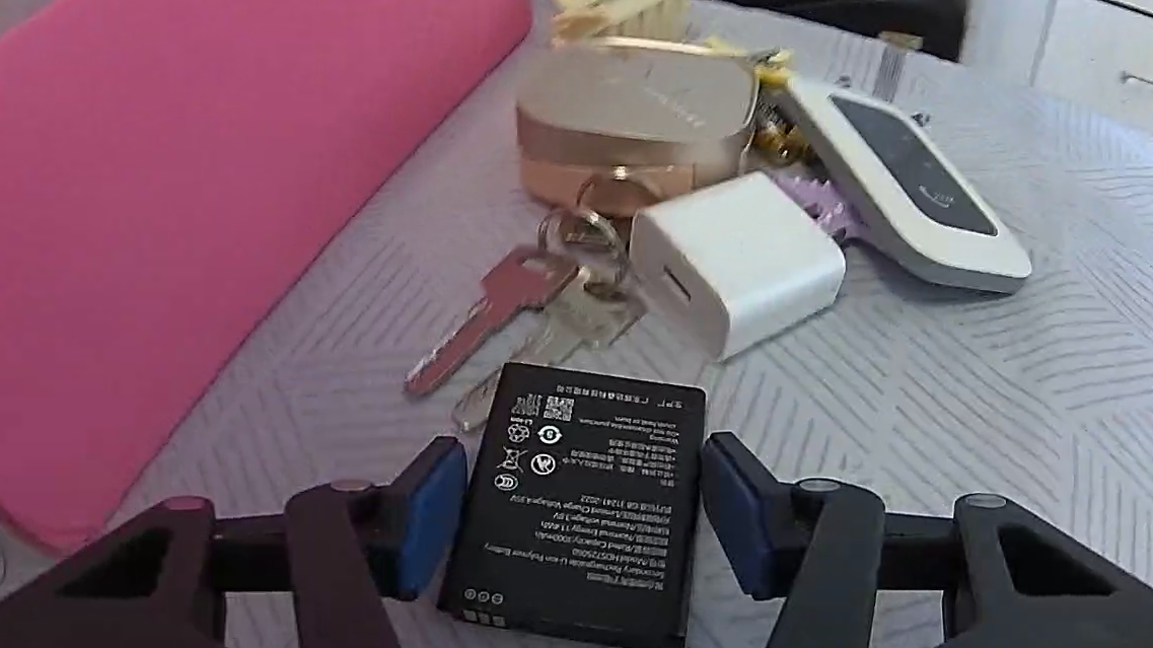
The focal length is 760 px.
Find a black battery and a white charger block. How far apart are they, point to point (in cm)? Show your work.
Black battery: pixel (579, 516), depth: about 12.4 cm
White charger block: pixel (743, 264), depth: about 18.5 cm
Gap across the image: about 6.0 cm
Depth gap = 18.5 - 12.4 = 6.1 cm
Distance = sqrt(gap across the image^2 + depth gap^2) = sqrt(6.0^2 + 6.1^2) = 8.6 cm
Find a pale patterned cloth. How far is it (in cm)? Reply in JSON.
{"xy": [1046, 396], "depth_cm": 17.5}
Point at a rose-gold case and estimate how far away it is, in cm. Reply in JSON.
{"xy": [642, 126], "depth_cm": 21.4}
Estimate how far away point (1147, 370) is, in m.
0.178
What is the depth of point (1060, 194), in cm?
23.7
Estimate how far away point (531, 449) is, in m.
0.134
